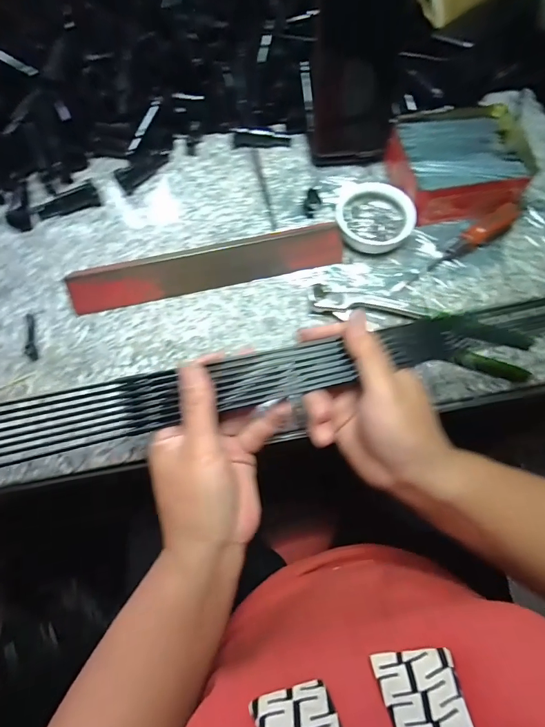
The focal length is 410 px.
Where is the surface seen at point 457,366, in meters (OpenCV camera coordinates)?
(0.164, 0.003, 0.366)

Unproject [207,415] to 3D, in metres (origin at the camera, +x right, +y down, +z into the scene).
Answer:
(-0.040, 0.032, 0.255)

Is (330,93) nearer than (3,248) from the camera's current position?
No

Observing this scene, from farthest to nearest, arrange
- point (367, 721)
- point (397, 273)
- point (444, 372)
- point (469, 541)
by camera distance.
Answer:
1. point (397, 273)
2. point (444, 372)
3. point (469, 541)
4. point (367, 721)

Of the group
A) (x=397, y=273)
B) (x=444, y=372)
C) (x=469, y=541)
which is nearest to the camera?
(x=469, y=541)

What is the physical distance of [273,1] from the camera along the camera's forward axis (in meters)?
0.427

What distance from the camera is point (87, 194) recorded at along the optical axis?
42.5cm

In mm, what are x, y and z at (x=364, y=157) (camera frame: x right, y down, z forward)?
(101, -227, 452)

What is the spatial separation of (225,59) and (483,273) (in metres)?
0.361

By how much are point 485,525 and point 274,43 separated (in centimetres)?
50.9

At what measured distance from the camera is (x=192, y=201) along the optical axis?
0.440 m

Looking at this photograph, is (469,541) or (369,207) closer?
(469,541)

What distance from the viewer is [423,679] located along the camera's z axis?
0.209 meters

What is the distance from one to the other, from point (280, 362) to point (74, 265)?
0.841 feet

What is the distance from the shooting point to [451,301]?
393 millimetres

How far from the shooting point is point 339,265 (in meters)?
0.408

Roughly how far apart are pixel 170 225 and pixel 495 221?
1.065 ft

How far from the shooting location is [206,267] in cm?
40.6

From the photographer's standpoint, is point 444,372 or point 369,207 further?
point 369,207

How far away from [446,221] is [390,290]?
108 mm

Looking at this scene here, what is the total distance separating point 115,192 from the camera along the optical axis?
1.468ft

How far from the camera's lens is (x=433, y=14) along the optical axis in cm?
44.1

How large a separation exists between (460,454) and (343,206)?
0.263 meters
